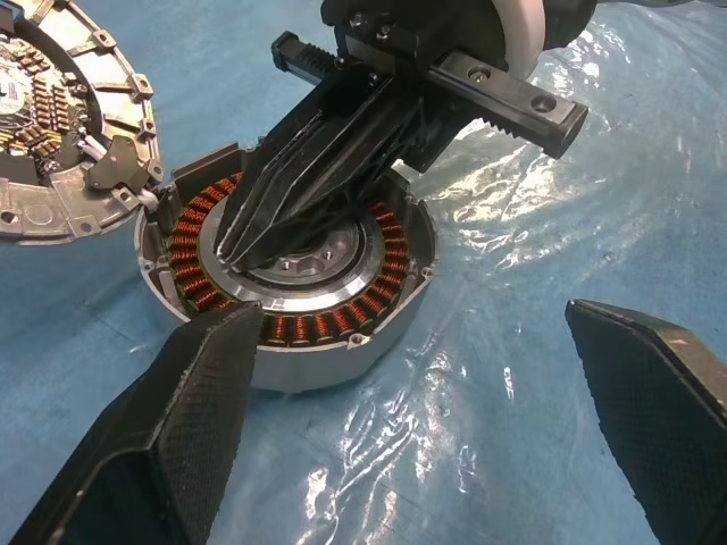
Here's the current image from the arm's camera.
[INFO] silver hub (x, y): [324, 244]
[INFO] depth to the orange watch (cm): No orange watch visible
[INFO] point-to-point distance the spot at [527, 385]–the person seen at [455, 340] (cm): Not in view
